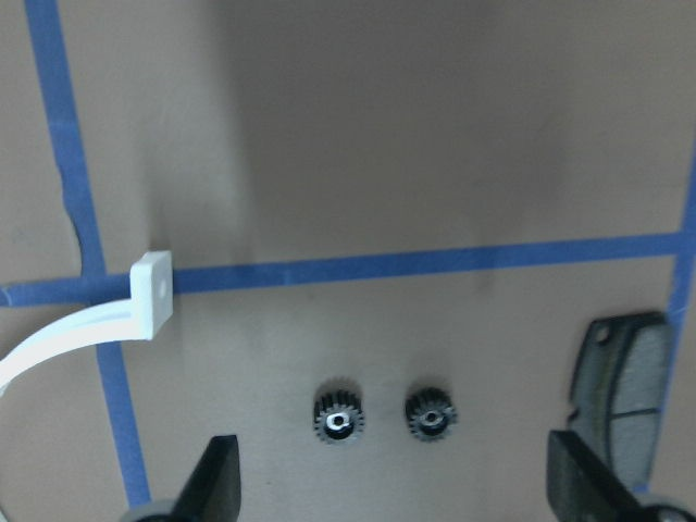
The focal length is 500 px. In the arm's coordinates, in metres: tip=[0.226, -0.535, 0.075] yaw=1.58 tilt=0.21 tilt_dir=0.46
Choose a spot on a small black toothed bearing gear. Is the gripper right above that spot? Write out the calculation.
Small black toothed bearing gear: at (431, 413)
Going straight down, the gripper lands at: (362, 340)
Gap right in the image ≈ 0.033 m
Gap up in the image ≈ -0.040 m
Image right, in the arm's axes = (cos(yaw), sin(yaw)) = (cos(1.58), sin(1.58)) = (-0.009, 1.000)
Image up, in the arm's axes = (-sin(yaw), cos(yaw)) = (-1.000, -0.009)
Move = gap right × image right + gap up × image up = 0.033 × (-0.009, 1.000) + (-0.040) × (-1.000, -0.009) = (0.040, 0.033) m
Target = tip + move = (0.226, -0.535) + (0.040, 0.033) = (0.266, -0.502) m
Length of the move = √(0.040² + 0.033²) = 0.052 m
Lined up (within 0.02 m)? 0.052 ≥ 0.02, so no
